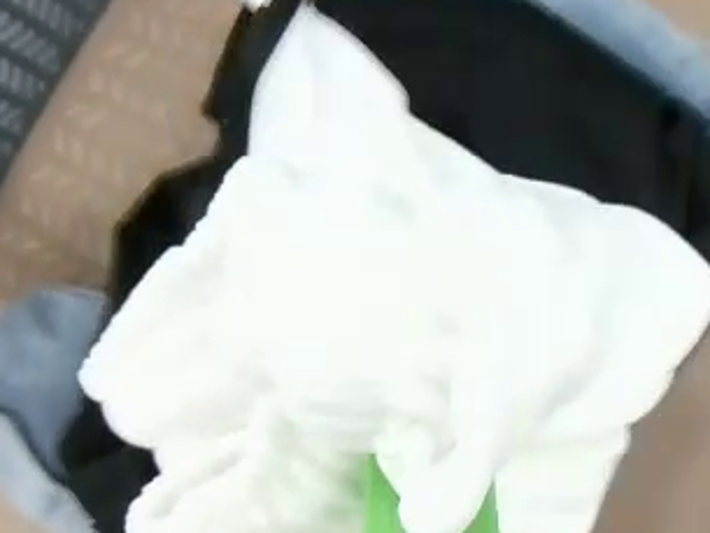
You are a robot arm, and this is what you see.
Q: Can you tell how far the surface at (203, 468) is from the camera?
A) 163 millimetres B) 351 millimetres
A: A)
Q: Report the depth value at the surface at (89, 19).
A) 762 millimetres B) 108 millimetres C) 208 millimetres D) 398 millimetres
A: D)
Q: Range to the surface at (469, 226)?
A) 312 millimetres B) 665 millimetres C) 146 millimetres D) 1421 millimetres
A: C)
Q: Which of these is closer to the viewer: the surface at (699, 43) or the surface at (676, 189)?
A) the surface at (676, 189) B) the surface at (699, 43)
A: A)
Q: Let me know the depth of the surface at (247, 506).
A) 292 millimetres B) 563 millimetres C) 151 millimetres
A: C)
